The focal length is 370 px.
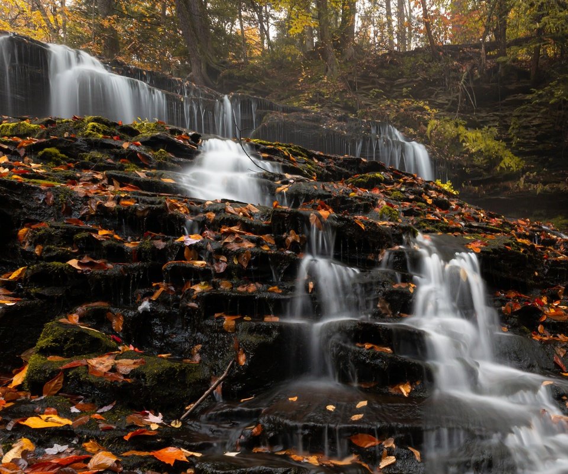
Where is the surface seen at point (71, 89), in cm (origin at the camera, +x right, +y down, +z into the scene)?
(-641, -443, 1124)

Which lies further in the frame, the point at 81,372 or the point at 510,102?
the point at 510,102

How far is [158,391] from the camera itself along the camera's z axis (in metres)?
2.86

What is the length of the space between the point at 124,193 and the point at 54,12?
18569 mm

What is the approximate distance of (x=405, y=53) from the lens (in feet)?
59.9

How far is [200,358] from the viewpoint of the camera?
3.40 meters

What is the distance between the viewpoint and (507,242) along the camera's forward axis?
5.77 meters

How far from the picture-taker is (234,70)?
1809 cm

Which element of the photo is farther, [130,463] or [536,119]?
[536,119]

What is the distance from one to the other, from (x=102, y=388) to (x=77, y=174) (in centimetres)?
398

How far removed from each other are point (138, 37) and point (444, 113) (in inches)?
560

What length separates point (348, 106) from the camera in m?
16.3

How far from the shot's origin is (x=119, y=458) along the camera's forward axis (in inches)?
84.1

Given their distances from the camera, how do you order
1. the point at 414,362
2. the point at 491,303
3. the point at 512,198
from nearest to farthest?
1. the point at 414,362
2. the point at 491,303
3. the point at 512,198

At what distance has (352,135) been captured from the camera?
12.6m

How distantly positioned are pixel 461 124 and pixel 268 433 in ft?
46.0

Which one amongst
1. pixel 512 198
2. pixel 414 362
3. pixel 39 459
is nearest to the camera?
pixel 39 459

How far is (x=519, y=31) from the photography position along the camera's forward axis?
46.0ft

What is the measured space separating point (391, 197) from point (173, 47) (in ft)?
50.5

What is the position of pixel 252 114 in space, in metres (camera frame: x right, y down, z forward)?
(-1.14, -4.42, 13.48)

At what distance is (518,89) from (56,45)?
16339 mm

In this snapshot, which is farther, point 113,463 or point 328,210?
point 328,210

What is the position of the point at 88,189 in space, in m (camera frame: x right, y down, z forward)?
(-2.57, -0.62, 4.90)
